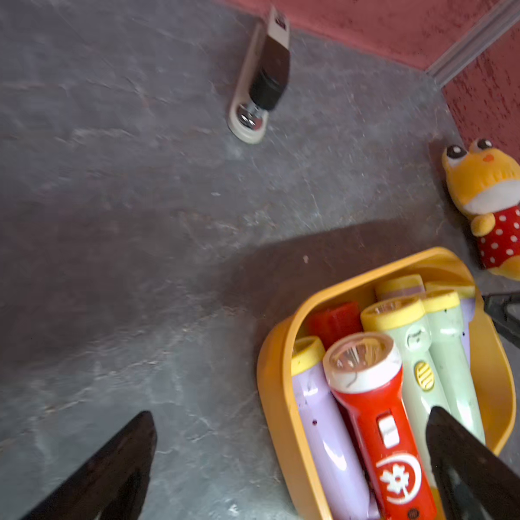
Hey, is the orange storage box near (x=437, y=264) within 10cm of your fingertips right now? Answer: No
Are you pointing at the red flashlight near (x=362, y=362) closely enough that the miss is under 3cm? Answer: No
need to line the fingers up with the orange plush toy, which way, left or right? Answer: Right
